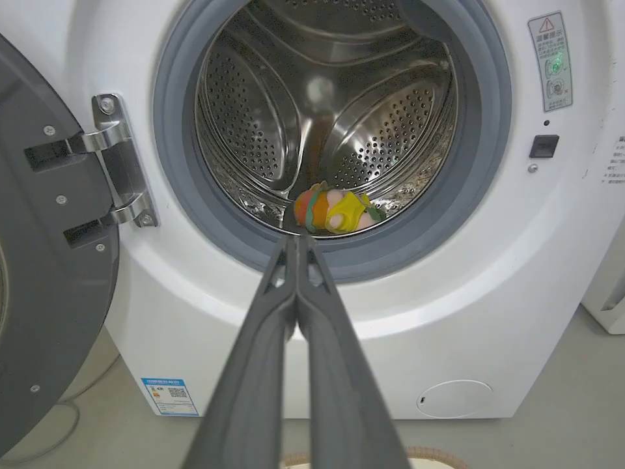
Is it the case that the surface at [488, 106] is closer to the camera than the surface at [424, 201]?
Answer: yes
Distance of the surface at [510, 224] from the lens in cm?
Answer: 35.1 centimetres
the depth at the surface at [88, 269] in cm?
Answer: 29.8 centimetres
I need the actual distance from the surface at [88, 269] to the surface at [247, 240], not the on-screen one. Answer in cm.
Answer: 16.6 centimetres
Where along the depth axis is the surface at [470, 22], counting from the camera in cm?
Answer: 24.8 centimetres
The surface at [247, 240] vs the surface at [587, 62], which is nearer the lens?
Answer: the surface at [587, 62]
